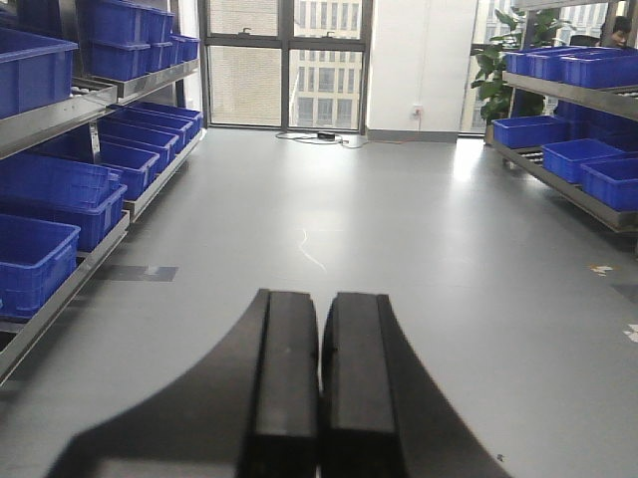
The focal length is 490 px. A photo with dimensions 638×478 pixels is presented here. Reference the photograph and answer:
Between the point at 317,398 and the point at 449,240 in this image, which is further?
the point at 449,240

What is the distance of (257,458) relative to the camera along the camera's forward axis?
73 mm

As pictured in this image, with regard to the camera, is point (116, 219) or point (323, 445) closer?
point (323, 445)

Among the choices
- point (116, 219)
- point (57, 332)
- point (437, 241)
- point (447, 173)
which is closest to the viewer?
point (57, 332)

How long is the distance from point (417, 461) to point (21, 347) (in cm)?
144.5

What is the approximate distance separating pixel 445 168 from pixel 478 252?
1613mm

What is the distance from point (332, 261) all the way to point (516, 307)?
30.56 inches

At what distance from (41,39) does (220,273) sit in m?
1.06

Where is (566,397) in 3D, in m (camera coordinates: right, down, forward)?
(0.748, 0.539, 1.447)

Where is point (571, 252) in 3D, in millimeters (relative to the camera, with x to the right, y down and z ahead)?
(1265, 183, 2402)

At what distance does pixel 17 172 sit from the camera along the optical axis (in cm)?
163.9

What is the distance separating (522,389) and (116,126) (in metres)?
2.47

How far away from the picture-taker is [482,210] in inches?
115.93

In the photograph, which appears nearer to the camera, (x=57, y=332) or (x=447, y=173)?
(x=57, y=332)

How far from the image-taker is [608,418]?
1373 millimetres

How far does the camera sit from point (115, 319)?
1699 millimetres

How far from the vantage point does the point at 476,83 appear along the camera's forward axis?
4700 mm

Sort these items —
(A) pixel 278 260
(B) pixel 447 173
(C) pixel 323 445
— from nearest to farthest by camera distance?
(C) pixel 323 445 < (A) pixel 278 260 < (B) pixel 447 173

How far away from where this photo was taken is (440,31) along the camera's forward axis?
450.3 cm

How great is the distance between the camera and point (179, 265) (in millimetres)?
2098

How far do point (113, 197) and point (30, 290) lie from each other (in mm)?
603

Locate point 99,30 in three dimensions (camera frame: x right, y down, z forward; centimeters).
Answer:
(-86.5, -75.2, 199.8)

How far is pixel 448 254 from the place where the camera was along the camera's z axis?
7.663 feet
